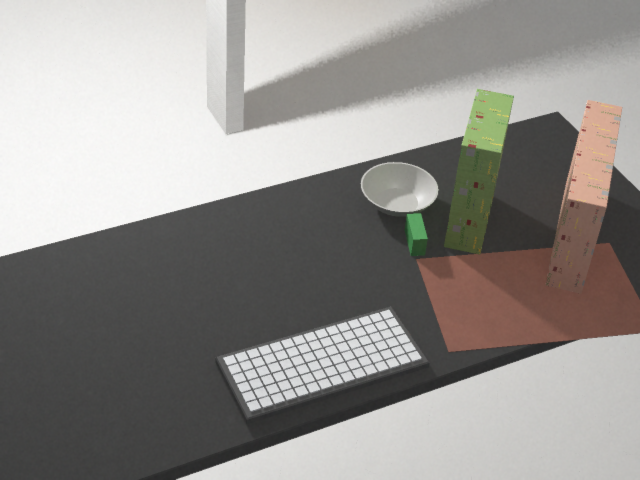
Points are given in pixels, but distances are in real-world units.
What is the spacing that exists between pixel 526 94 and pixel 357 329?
6.307 ft

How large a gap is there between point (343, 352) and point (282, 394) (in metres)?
0.127

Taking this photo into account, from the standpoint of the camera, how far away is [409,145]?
3368mm

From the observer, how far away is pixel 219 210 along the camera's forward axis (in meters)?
2.065

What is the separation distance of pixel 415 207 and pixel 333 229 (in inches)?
6.26

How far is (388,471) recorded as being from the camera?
2.519m

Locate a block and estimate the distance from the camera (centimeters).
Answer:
[416,235], 199.0 centimeters

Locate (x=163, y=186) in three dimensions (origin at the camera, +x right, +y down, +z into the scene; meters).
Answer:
(-0.419, -0.143, 3.171)

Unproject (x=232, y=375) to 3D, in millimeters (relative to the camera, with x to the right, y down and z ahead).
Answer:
(-130, 202, 1764)

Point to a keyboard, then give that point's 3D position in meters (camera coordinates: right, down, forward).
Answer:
[320, 364], at (0.001, 0.189, 1.794)

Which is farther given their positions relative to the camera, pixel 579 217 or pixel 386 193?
pixel 386 193

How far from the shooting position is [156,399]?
1743mm

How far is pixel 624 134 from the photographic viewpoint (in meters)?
3.468

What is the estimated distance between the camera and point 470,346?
1.858 m

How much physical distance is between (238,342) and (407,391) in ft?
0.893

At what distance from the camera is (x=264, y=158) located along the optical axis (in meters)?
3.285

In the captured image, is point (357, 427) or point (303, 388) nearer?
point (303, 388)

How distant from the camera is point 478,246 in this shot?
200.6cm

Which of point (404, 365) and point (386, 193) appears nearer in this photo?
point (404, 365)
